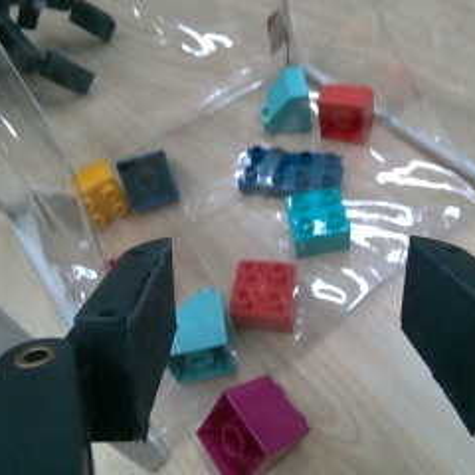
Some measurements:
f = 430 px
**Question:** If a cover slid in from the right edge of the image, would the blue brick at column 319, row 220 be hidden after or before the turquoise block at column 202, row 359?
**Answer:** before

**Question:** Would it be a mistake to describe the turquoise block at column 202, row 359 as being to the right of the blue brick at column 319, row 220 in this photo?
**Answer:** yes

**Question:** Reading the picture as a north-up map, is the magenta block at column 254, row 426 further north than the blue brick at column 319, row 220?
**Answer:** no

